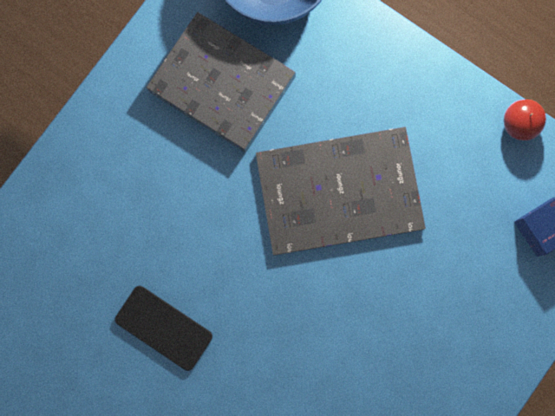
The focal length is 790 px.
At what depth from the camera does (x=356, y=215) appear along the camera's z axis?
125.5cm

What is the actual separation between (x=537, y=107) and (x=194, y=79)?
53.8cm

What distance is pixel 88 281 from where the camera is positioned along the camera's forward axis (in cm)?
126.6

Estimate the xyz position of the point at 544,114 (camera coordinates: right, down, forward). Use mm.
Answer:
(413, -145, 1232)

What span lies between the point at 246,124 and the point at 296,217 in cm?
16.8

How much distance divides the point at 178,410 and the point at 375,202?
449 millimetres

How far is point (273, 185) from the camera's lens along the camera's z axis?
1264 mm

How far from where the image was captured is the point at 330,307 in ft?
4.108

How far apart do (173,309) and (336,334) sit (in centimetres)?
26.0

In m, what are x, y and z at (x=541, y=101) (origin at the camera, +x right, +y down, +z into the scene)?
(0.692, -0.278, 2.083)

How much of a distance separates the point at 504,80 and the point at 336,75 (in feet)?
3.106

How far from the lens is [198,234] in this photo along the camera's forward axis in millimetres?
1271

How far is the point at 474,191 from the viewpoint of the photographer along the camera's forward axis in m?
1.269

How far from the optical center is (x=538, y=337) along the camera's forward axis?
123.8 cm

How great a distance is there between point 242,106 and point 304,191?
6.64 inches

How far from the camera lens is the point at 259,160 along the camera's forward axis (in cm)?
126.9

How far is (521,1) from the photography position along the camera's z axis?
6.949 feet

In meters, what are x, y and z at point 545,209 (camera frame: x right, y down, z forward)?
(0.410, 0.002, 1.213)
